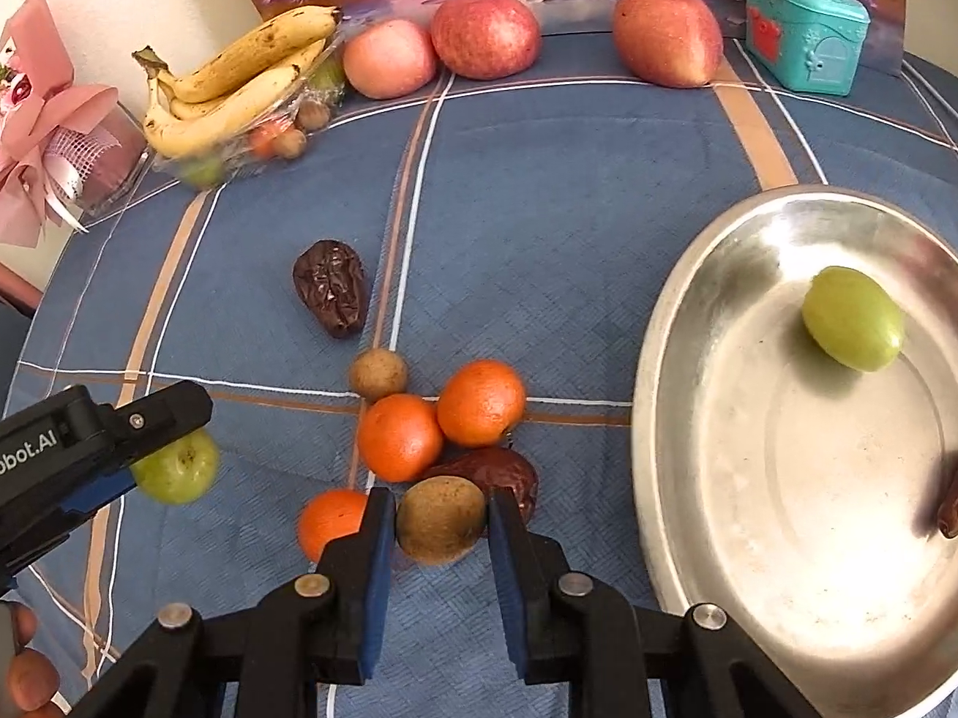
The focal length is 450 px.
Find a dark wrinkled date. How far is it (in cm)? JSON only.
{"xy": [326, 274], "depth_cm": 22.0}
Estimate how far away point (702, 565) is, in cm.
13.1
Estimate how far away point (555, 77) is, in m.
0.249
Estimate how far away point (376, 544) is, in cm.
9.2
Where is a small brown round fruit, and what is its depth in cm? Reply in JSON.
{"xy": [440, 511], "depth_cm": 11.4}
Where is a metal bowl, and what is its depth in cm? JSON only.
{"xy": [790, 479], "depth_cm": 13.6}
